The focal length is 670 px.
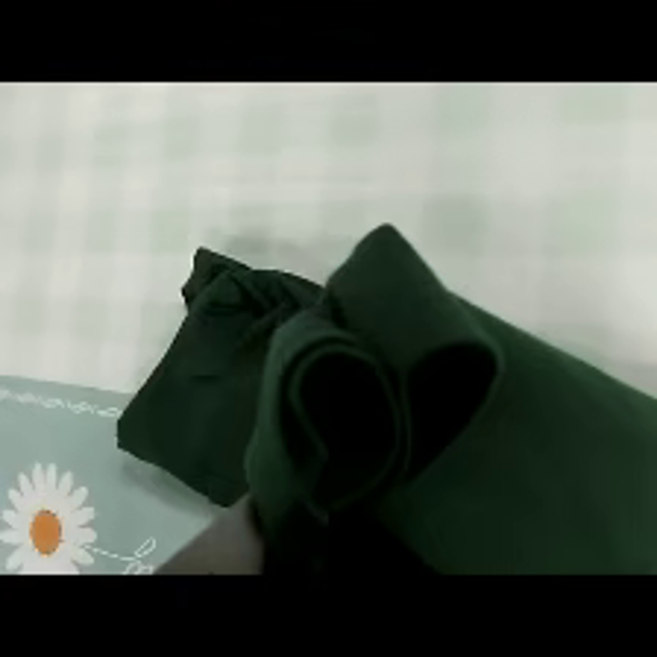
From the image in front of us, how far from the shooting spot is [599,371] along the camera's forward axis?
0.38 metres

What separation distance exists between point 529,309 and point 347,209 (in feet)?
0.47

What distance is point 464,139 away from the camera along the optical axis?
0.44 metres

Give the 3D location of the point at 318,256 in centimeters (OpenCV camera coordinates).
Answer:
(2.4, -7.8, 48.1)

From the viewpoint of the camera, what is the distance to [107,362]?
22.69 inches

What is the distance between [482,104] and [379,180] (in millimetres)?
80

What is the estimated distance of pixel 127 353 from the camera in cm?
56.5

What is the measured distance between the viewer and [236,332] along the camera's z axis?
1.562 feet

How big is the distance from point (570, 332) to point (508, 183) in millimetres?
102

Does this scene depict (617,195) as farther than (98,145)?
No

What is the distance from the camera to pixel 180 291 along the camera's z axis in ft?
1.77

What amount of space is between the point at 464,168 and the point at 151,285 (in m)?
0.26

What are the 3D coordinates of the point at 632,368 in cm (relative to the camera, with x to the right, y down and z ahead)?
(19.4, 0.2, 37.7)

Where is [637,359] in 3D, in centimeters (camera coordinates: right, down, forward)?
(19.6, -0.3, 37.6)

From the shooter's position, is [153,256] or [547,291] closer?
[547,291]

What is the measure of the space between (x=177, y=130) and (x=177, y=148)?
1.5 cm

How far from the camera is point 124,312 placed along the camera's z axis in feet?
1.86

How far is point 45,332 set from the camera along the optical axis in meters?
0.62

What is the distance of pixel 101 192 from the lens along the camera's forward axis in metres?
0.59

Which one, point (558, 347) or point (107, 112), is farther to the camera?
point (107, 112)

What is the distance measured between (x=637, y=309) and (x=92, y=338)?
16.57 inches
